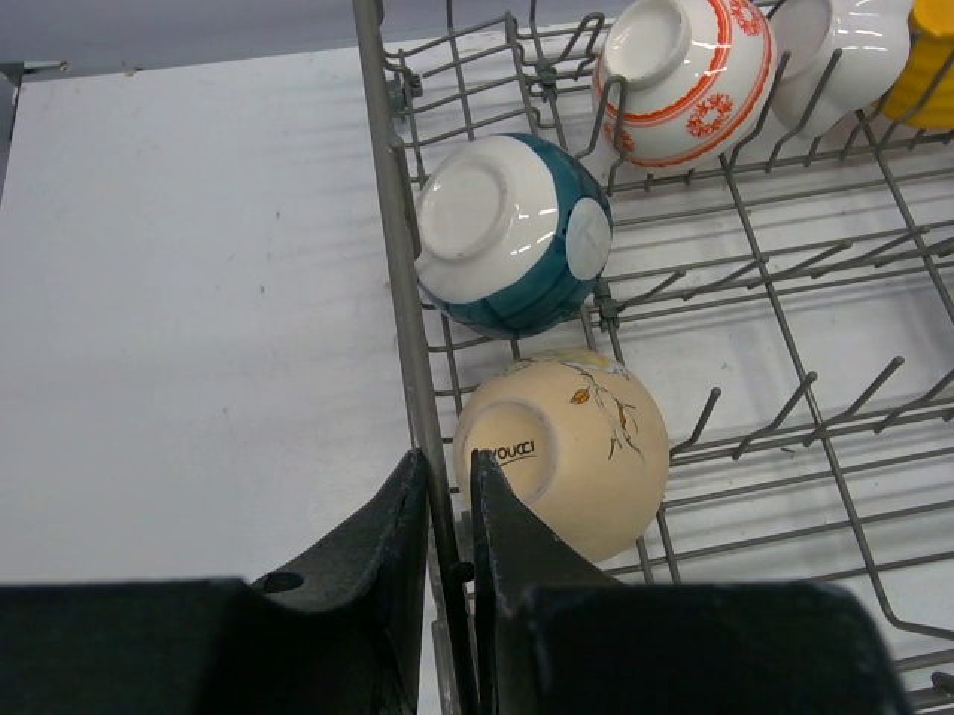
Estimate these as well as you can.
> Is the cream bowl at (574, 455) still farther away than 0.97 inches along the line the tool tip is pointing?
Yep
